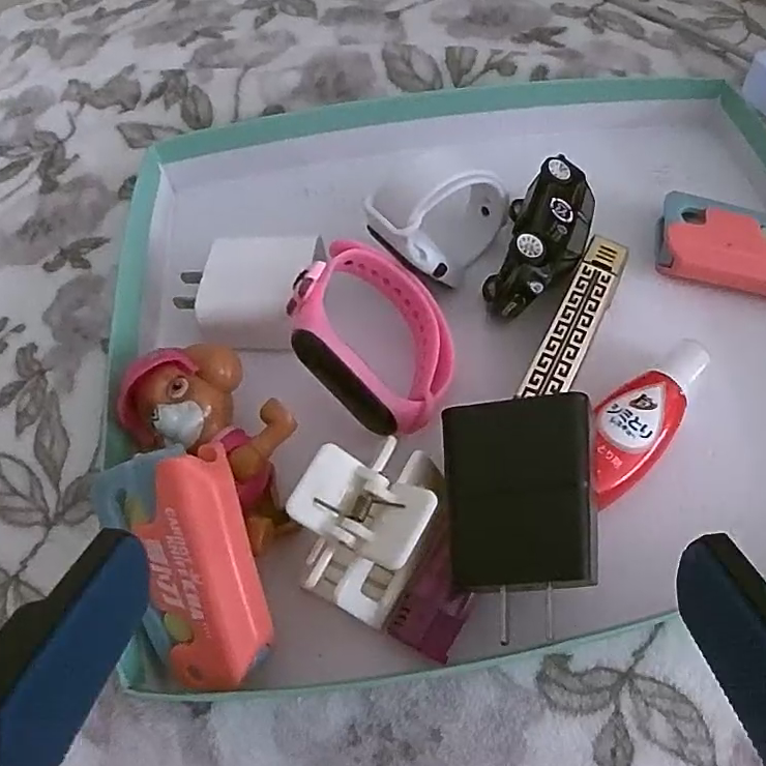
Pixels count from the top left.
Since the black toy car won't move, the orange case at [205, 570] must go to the right in the image to meet it.
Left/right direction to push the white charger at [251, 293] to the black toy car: right.
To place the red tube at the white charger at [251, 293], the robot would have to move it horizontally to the left in the image.
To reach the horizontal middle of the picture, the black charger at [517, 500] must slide left.
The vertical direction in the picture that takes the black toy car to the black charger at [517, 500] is down.
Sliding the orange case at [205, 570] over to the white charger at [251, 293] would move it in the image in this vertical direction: up.
